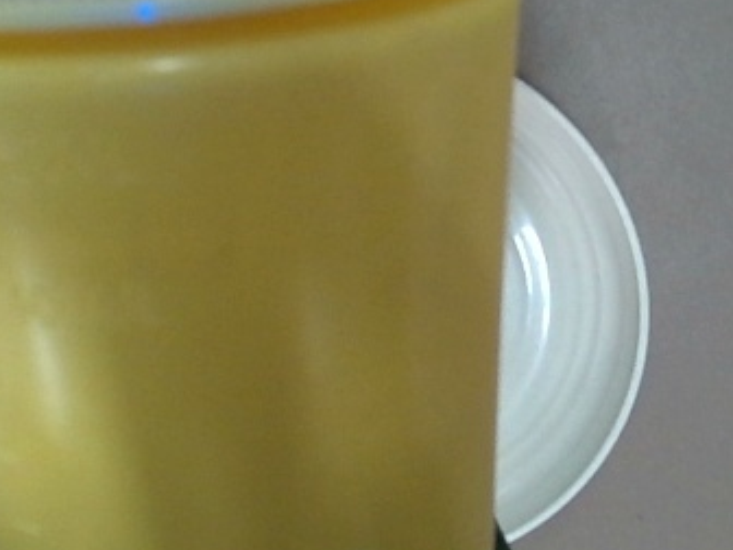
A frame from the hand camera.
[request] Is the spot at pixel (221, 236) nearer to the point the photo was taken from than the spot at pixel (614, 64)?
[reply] yes
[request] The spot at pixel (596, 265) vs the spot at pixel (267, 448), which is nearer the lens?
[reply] Of the spot at pixel (596, 265) and the spot at pixel (267, 448), the camera is closer to the spot at pixel (267, 448).
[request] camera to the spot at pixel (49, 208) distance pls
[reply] Along the camera's viewing axis, the spot at pixel (49, 208) is 62mm out.
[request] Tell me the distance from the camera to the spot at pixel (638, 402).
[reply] From the lens, the spot at pixel (638, 402) is about 321mm away.
